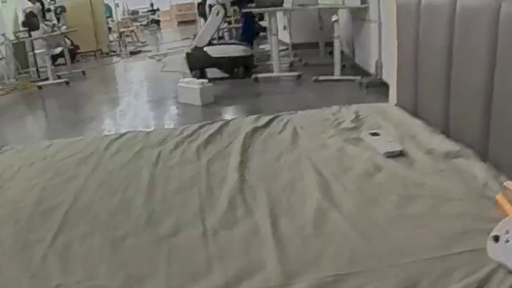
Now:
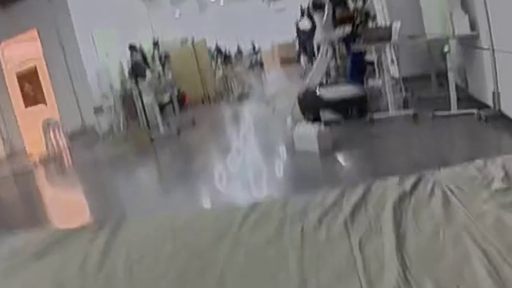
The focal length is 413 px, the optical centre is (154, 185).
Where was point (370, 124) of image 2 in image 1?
[255, 83]
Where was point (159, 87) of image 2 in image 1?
[52, 39]
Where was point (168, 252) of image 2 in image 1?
[36, 172]
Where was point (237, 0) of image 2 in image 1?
out of view
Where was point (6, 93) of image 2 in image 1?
out of view
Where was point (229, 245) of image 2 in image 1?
[91, 165]
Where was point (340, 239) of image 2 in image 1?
[190, 160]
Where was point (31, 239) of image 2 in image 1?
out of view
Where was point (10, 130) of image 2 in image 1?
out of view
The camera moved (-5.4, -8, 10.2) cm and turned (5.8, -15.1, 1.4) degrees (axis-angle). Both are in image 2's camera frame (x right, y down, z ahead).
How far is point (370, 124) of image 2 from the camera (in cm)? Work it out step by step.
Same point in image 1: (255, 83)
Lens distortion: too large to triangulate
Depth ~ 353.9 cm
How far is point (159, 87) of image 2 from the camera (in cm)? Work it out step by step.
Same point in image 1: (52, 39)
Lens distortion: too large to triangulate
Depth ~ 685.3 cm
